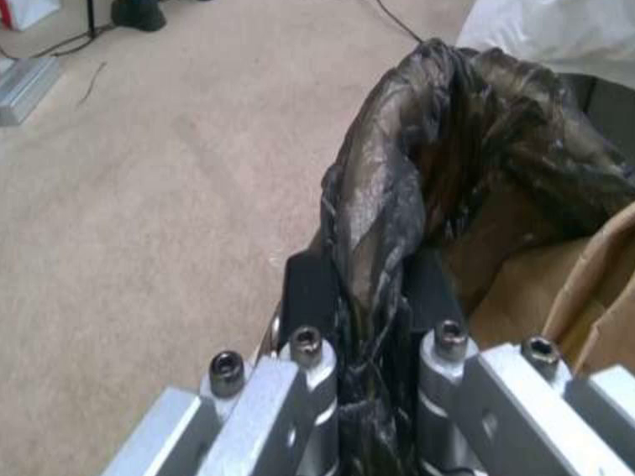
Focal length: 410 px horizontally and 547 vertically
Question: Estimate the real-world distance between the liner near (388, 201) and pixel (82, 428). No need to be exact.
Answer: approximately 67cm

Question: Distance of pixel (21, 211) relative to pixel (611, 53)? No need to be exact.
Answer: approximately 124cm

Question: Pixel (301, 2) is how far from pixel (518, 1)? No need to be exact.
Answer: approximately 105cm

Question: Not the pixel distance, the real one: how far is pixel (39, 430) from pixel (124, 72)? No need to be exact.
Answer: approximately 97cm

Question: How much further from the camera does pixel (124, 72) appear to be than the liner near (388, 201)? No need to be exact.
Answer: approximately 121cm

